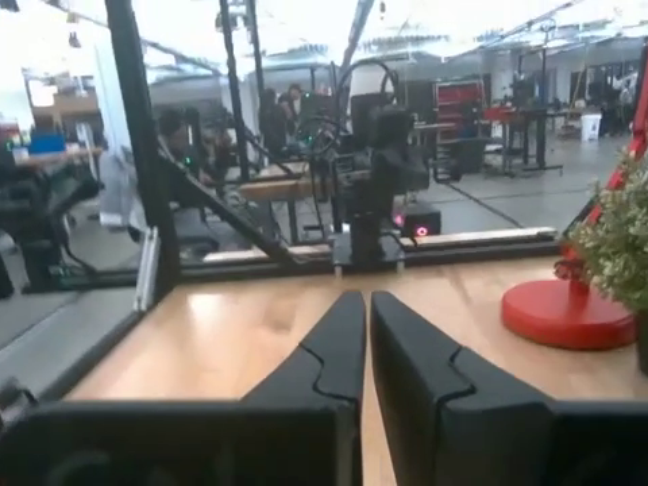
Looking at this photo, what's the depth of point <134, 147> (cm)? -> 72
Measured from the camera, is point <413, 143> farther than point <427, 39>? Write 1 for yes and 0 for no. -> 0
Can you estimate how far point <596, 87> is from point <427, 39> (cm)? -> 173
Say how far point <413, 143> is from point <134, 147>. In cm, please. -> 45
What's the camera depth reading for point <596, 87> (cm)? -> 423
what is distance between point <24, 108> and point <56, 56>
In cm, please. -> 65
